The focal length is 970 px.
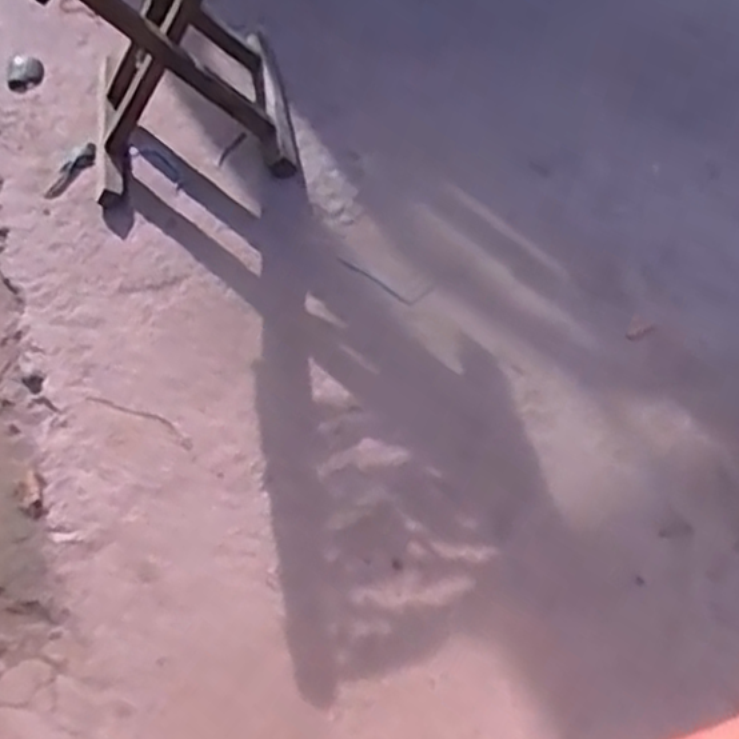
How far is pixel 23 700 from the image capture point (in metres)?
0.790

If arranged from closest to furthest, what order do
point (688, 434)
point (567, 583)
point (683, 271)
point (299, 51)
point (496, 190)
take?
point (567, 583)
point (688, 434)
point (683, 271)
point (496, 190)
point (299, 51)

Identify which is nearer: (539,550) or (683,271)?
(539,550)

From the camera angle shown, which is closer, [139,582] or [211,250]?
[139,582]

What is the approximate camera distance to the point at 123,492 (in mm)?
907

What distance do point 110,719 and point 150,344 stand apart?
385 millimetres

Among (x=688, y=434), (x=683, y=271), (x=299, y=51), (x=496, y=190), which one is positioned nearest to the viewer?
(x=688, y=434)

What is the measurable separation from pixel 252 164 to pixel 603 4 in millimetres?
676

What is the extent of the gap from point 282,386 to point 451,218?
33.3cm

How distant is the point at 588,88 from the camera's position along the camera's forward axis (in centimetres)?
135.9

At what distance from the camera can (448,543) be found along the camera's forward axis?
86.8 centimetres

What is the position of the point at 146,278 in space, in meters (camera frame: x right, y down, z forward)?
(-0.250, -0.102, 1.079)

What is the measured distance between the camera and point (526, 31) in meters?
1.479

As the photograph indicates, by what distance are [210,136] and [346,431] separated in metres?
0.472

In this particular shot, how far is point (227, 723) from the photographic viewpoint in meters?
0.769

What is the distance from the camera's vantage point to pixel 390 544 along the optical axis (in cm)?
86.6

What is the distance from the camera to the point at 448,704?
30.83 inches

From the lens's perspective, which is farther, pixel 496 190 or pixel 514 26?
pixel 514 26

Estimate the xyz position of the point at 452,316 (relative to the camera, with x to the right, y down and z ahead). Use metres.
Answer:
(0.088, -0.056, 1.036)

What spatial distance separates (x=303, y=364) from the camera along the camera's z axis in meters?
0.991

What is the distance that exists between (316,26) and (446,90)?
0.223m

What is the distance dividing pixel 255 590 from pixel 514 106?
80.5cm

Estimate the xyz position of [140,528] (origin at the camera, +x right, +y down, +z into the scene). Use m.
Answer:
(-0.208, 0.144, 0.887)
